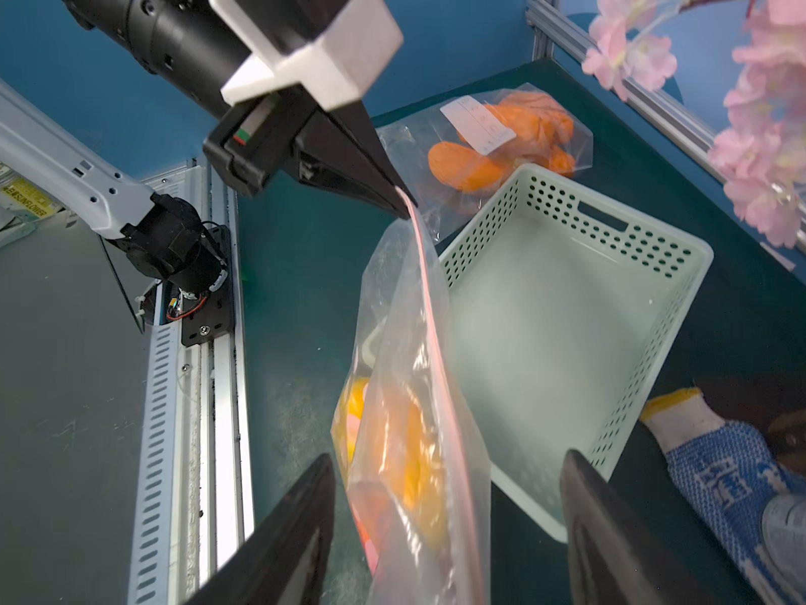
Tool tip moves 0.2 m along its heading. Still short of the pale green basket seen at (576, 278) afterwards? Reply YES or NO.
YES
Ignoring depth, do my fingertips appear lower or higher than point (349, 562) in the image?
higher
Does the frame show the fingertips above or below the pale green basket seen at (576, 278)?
below
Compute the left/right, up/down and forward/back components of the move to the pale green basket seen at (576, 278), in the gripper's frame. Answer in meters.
right by 0.189; down by 0.120; forward by 0.371
